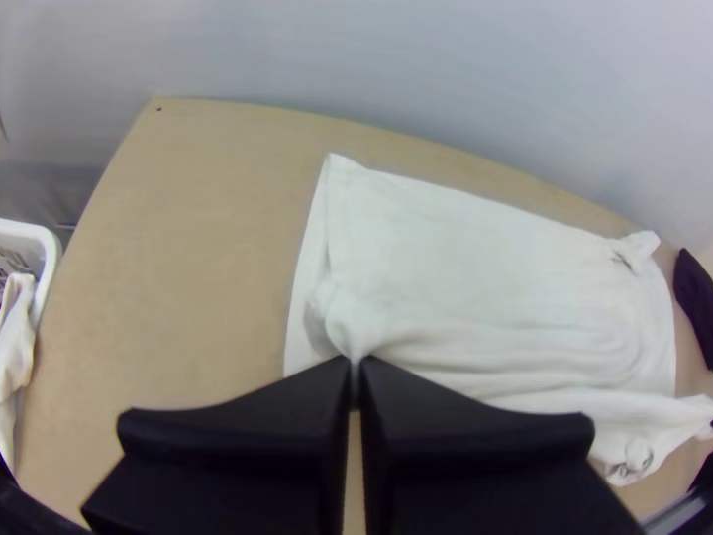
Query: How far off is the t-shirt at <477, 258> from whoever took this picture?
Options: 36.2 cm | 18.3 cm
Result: 36.2 cm
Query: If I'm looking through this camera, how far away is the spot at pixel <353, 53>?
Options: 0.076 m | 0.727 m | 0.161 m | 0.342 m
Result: 0.342 m
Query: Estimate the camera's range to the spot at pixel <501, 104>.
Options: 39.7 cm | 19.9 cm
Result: 39.7 cm
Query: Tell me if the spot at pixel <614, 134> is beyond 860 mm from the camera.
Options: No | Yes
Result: No
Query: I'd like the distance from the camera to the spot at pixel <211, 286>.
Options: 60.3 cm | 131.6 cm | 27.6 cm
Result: 27.6 cm
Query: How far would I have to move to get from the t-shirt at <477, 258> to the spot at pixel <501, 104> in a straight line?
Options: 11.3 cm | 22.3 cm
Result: 22.3 cm
